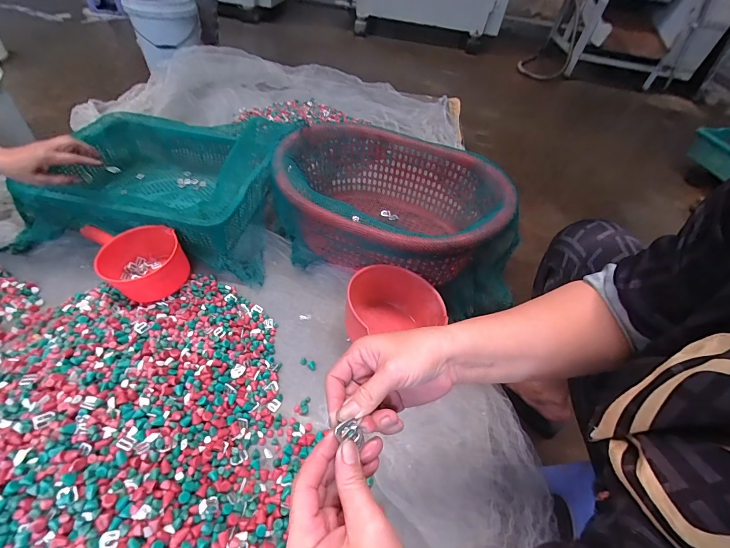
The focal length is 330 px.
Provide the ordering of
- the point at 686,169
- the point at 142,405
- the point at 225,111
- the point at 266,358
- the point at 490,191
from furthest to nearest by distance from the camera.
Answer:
the point at 686,169 → the point at 225,111 → the point at 490,191 → the point at 266,358 → the point at 142,405

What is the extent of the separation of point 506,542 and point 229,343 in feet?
1.712

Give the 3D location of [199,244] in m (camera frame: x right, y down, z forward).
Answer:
(-0.350, -0.063, 0.698)

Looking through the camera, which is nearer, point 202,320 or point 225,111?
point 202,320

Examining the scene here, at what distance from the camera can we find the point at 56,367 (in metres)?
0.515

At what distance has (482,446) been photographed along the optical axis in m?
0.536

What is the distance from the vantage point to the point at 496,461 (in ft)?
1.668

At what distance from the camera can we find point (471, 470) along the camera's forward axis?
500mm

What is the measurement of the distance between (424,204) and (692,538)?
867 mm

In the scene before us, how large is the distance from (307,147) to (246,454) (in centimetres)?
65.3

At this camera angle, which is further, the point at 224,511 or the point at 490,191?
the point at 490,191

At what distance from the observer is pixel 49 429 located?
44.5 centimetres

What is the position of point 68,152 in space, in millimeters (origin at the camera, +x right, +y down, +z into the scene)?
(-530, -217, 589)

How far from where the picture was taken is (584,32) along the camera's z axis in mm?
2098

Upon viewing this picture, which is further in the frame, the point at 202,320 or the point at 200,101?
the point at 200,101

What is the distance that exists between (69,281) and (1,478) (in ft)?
1.307

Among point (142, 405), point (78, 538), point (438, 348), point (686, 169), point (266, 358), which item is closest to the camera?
point (438, 348)

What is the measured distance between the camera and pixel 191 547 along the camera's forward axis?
422 mm

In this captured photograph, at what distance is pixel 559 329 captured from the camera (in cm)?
29.3

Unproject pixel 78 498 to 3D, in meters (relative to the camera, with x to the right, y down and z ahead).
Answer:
(-0.354, 0.277, 0.408)

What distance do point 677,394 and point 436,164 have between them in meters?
0.767

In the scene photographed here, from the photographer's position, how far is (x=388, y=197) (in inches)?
38.71

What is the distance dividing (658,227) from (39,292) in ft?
6.100
